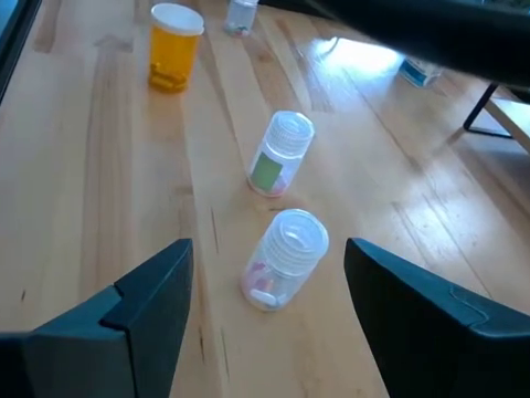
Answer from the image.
Printing this photo line by line beginning at the top, would the green label seen at <266, 169> start printing later than the orange bottle seen at <178, 22>?
Answer:
Yes.
Suppose the white cap seen at <296, 239> leans over sideways onto the orange bottle seen at <178, 22>. Which side of the white cap seen at <296, 239> should be propped, right or left, camera's view?
Answer:
Left.
If the white cap seen at <296, 239> and the green label seen at <266, 169> were lined up directly in front of the lens without changing how far each is from it, which would be at least partly hidden, the green label seen at <266, 169> or the white cap seen at <296, 239>?
Answer:
The green label.
To close the gap between the white cap seen at <296, 239> and the orange bottle seen at <178, 22> by moving only the orange bottle seen at <178, 22>, which way should the arm slide it in the image, left or right?
Answer:
Right.
If the robot collected items in top-down order as shown in the photo, which of the white cap seen at <296, 239> or the orange bottle seen at <178, 22> would be collected earlier?
Answer:
The orange bottle.
Which of the green label seen at <266, 169> or the white cap seen at <296, 239> has the larger y coordinate if y increases downward in the image?
Answer:
The white cap.
